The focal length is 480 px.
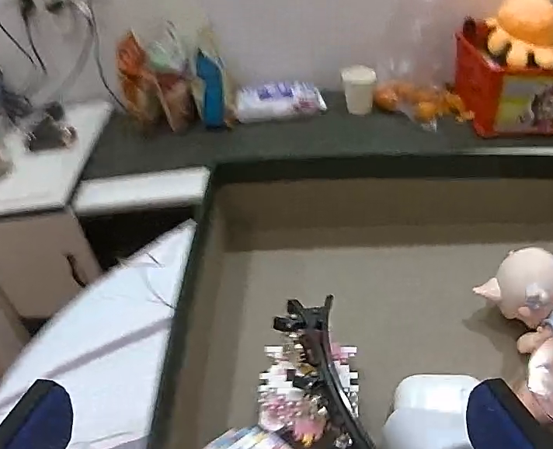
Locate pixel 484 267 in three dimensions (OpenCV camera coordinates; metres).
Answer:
(0.126, 0.025, 0.271)

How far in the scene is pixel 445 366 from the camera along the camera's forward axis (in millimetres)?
226

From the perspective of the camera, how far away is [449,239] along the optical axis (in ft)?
0.95

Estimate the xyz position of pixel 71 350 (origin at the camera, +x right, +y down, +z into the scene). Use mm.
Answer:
(-120, 73, 255)

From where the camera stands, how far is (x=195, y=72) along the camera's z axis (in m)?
0.95

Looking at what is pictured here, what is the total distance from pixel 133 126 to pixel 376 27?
1.997ft

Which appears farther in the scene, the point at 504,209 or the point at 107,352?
the point at 504,209

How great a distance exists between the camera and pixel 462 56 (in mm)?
982

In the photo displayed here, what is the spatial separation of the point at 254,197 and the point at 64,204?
695mm

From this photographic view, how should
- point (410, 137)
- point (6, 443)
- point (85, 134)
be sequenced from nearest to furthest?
point (6, 443) < point (410, 137) < point (85, 134)

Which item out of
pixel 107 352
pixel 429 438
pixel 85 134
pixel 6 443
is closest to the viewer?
pixel 6 443

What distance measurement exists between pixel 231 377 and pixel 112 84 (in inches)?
40.79

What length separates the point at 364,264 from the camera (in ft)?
0.93

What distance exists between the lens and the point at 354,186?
0.925 ft

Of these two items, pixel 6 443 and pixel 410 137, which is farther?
pixel 410 137

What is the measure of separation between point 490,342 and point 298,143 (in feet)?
2.53

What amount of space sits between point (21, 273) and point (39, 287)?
0.06 metres

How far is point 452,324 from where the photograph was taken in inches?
9.64

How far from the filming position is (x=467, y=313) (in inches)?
9.79

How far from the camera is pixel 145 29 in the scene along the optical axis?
101.4 centimetres

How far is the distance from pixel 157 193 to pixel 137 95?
0.27 metres

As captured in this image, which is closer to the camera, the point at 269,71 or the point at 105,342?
the point at 105,342

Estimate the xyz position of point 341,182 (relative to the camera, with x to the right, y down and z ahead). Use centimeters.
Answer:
(3.8, -2.5, 28.1)
